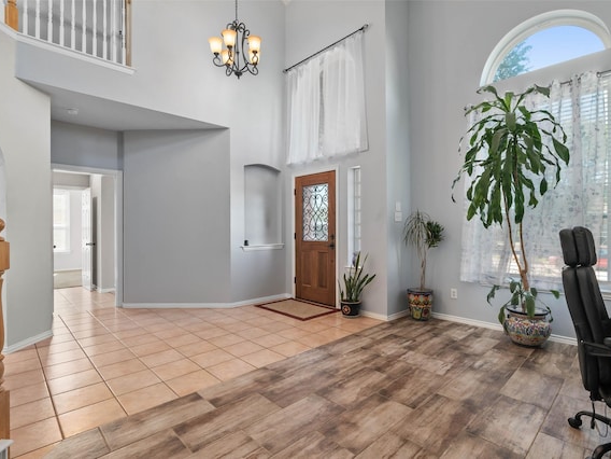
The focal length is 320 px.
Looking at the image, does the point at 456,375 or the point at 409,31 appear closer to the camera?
the point at 456,375

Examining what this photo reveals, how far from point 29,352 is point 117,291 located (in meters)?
1.80

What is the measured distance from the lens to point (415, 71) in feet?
14.7

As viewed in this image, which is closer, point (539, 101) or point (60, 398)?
point (60, 398)

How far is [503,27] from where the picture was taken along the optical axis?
12.3 ft

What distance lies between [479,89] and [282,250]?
3664mm

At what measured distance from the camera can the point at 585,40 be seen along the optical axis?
3292mm

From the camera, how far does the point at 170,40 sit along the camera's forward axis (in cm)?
439

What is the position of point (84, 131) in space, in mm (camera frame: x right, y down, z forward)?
(-3235, -1427, 4802)

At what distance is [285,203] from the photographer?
5.66 m

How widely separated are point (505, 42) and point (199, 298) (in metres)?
5.33

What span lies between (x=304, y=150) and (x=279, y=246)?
1661 mm

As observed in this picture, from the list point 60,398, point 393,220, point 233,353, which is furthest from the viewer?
point 393,220

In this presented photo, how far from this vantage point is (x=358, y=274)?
14.7 ft

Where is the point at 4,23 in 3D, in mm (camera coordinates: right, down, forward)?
(-2927, -2007, 3207)

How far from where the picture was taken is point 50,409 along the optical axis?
2.22 metres

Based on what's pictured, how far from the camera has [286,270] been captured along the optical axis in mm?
5694

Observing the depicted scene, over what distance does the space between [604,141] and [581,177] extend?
1.20ft

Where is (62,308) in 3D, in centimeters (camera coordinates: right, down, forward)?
(-371, 121, 503)

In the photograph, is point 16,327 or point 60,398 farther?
point 16,327

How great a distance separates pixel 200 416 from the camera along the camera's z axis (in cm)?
210

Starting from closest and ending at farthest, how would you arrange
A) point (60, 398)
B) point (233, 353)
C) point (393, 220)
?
point (60, 398) < point (233, 353) < point (393, 220)

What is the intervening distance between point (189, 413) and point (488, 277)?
338cm
